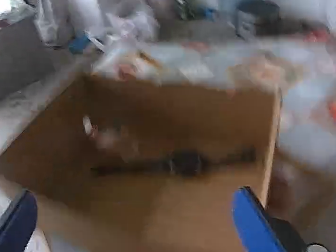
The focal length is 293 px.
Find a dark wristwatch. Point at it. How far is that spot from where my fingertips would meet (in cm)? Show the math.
Where the fingertips would meet: pixel (138, 200), depth ≈ 12.9 cm
Dark wristwatch: pixel (176, 162), depth ≈ 38.5 cm
Forward = object depth - fingertip depth = 38.5 - 12.9 = 25.6 cm
Right of the fingertips ≈ 5.3 cm
Down from the fingertips ≈ 2.1 cm
Straight-line distance = √(forward² + right² + down²) = √(25.6² + 5.3² + 2.1²) = 26.2 cm
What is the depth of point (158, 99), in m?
0.384
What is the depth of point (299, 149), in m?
0.373
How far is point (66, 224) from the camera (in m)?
0.284
